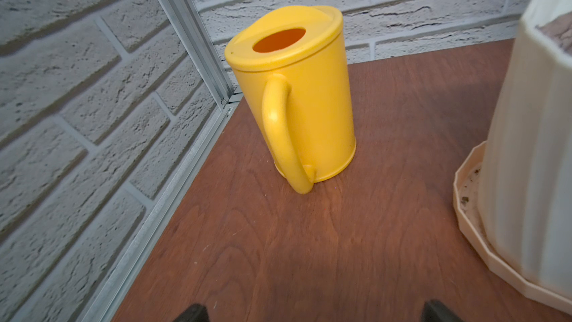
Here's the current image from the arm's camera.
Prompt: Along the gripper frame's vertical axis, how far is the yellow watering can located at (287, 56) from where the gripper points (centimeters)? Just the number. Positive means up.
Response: 8.9

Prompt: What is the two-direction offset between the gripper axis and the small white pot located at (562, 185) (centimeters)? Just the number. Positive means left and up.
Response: [-9.2, 4.9]

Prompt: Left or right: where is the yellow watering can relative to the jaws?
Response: left

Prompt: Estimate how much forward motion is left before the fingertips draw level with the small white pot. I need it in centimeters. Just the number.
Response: 1.3

